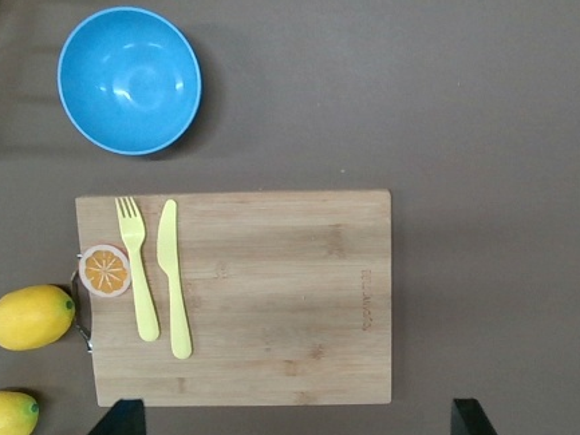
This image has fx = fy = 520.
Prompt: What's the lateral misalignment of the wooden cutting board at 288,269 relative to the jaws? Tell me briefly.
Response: Just about 1.4 in to the left.

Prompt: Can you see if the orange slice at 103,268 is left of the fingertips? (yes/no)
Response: Yes.

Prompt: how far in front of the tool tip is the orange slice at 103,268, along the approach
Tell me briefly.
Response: Looks like 15.0 in.

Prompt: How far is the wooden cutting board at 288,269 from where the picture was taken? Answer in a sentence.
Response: It's 21.6 in away.

